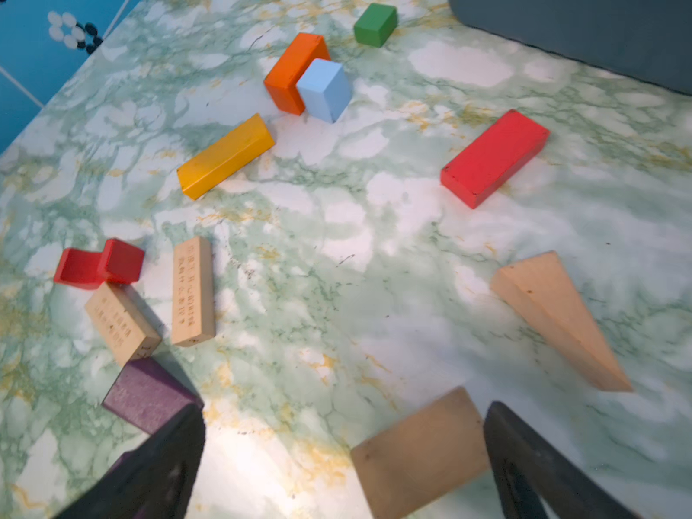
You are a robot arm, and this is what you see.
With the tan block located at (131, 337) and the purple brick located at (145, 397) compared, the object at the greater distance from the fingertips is the tan block.
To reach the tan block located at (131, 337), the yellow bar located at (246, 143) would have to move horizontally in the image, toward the left.
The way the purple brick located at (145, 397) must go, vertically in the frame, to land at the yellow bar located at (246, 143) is up.
